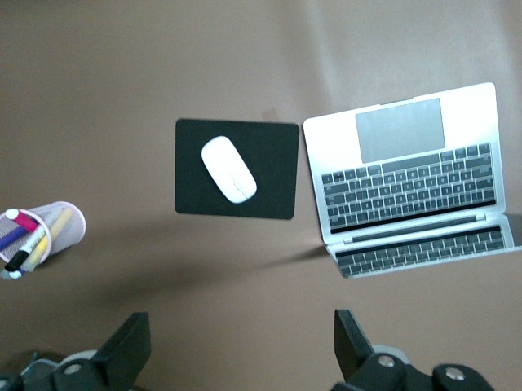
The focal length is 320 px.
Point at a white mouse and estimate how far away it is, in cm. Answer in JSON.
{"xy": [227, 169], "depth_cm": 51.1}
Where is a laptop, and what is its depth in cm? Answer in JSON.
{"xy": [409, 185], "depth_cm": 51.7}
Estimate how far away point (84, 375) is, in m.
0.100
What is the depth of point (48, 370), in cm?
56.1
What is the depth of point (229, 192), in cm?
51.9
